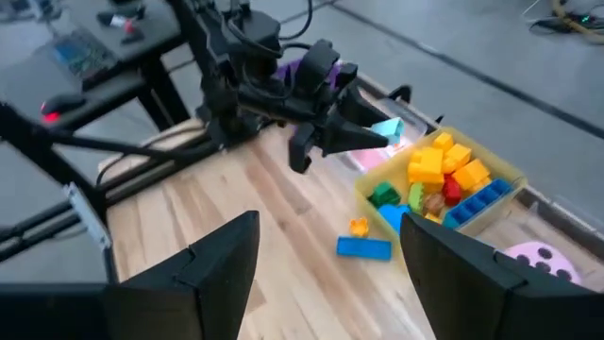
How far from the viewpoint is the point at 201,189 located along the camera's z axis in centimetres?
71.4

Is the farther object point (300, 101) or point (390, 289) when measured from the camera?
point (390, 289)

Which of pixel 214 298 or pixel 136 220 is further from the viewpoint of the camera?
pixel 136 220

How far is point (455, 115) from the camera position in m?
1.996

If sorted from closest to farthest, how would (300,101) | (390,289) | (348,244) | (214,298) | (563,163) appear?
(214,298) → (300,101) → (390,289) → (348,244) → (563,163)

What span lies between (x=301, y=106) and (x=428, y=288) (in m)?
0.311

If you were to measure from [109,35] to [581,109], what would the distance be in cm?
251.8

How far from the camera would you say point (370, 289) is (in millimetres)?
513

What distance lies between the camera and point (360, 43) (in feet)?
8.977

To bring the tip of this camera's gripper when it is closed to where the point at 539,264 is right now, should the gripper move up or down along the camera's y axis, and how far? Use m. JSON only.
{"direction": "down", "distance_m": 0.112}

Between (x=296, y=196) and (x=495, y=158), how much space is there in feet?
1.290

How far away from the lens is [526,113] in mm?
1916

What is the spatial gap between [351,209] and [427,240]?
541 millimetres

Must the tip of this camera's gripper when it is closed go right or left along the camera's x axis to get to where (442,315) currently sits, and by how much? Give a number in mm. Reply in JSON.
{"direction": "right", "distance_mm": 27}

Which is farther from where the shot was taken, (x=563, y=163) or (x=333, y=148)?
(x=563, y=163)

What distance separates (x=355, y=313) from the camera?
0.493m

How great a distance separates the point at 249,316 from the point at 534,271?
52.0 cm

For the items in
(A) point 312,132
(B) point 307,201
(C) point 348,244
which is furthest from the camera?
(B) point 307,201

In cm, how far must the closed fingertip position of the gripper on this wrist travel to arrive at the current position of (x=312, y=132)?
24.2

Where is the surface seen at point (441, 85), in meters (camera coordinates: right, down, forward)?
(1.010, -0.622, 2.212)

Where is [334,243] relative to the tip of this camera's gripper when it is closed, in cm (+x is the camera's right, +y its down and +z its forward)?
(5.1, 11.7, 46.9)

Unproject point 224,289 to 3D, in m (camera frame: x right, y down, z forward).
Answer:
(-0.018, 0.028, 0.072)

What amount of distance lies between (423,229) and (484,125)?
2.148 metres

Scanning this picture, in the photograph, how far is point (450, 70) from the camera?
2.307 metres

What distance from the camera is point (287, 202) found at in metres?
0.654

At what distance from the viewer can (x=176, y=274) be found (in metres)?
0.061

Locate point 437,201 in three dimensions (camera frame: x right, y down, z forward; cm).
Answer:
(24.8, 5.6, 55.9)
